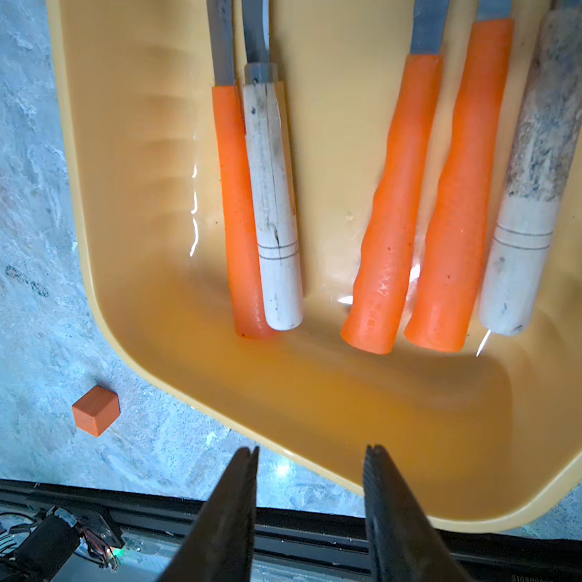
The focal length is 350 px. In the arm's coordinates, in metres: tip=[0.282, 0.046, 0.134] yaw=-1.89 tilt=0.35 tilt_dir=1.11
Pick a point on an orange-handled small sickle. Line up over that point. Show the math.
Orange-handled small sickle: at (229, 122)
Where the gripper would land: (374, 286)
Gap right in the picture ≈ -0.083 m
Gap up in the picture ≈ 0.075 m
Picture right, in the arm's axes = (cos(yaw), sin(yaw)) = (cos(-1.89), sin(-1.89)) = (-0.314, -0.949)
Picture up, in the arm's axes = (-sin(yaw), cos(yaw)) = (0.949, -0.314)
Move = gap right × picture right + gap up × picture up = -0.083 × (-0.314, -0.949) + 0.075 × (0.949, -0.314) = (0.097, 0.055) m
New position = tip + move = (0.282, 0.046) + (0.097, 0.055) = (0.379, 0.101) m
Length of the move = √(0.097² + 0.055²) = 0.112 m
Already lined up (within 0.02 m)? 0.112 ≥ 0.02, so no
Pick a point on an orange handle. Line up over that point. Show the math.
Orange handle: at (368, 332)
Where the gripper would land: (374, 286)
Gap right in the picture ≈ -0.001 m
Gap up in the picture ≈ -0.027 m
Picture right, in the arm's axes = (cos(yaw), sin(yaw)) = (cos(-1.89), sin(-1.89)) = (-0.314, -0.949)
Picture up, in the arm's axes = (-sin(yaw), cos(yaw)) = (0.949, -0.314)
Move = gap right × picture right + gap up × picture up = -0.001 × (-0.314, -0.949) + (-0.027) × (0.949, -0.314) = (-0.025, 0.009) m
New position = tip + move = (0.282, 0.046) + (-0.025, 0.009) = (0.257, 0.055) m
Length of the move = √((-0.025)² + 0.009²) = 0.027 m
Already lined up (within 0.02 m)? 0.027 ≥ 0.02, so no
